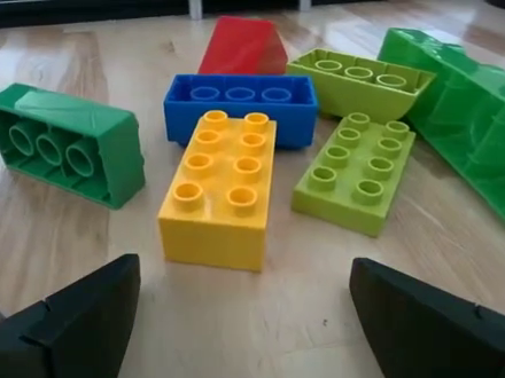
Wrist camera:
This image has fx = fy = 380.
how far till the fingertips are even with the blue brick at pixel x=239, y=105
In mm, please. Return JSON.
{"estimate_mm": 58}

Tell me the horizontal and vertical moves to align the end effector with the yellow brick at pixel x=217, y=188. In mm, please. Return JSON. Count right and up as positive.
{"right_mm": -9, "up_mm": 21}

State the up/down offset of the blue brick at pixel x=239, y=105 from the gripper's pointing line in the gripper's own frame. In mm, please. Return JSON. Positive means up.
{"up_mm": 41}

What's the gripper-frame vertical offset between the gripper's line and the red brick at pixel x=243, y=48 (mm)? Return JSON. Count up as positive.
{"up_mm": 64}

